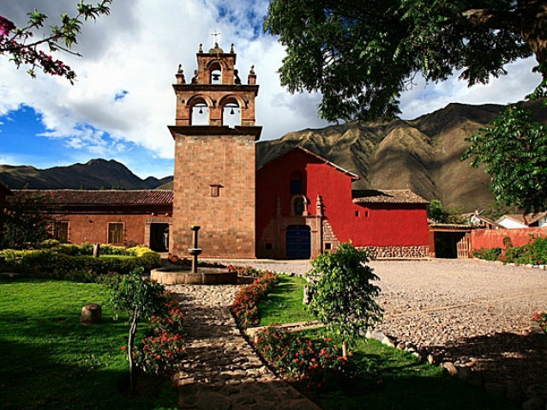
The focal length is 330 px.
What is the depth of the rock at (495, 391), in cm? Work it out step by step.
Edges: (484, 387), (505, 392)
Physical size: about 25.2 cm
Size in pixels = sqrt((505 - 484)^2 + (392 - 387)^2) = 22 px
Distance from the camera = focal length * physical size / size in pixels = 330 * 25.2 / 22 = 378.0 cm
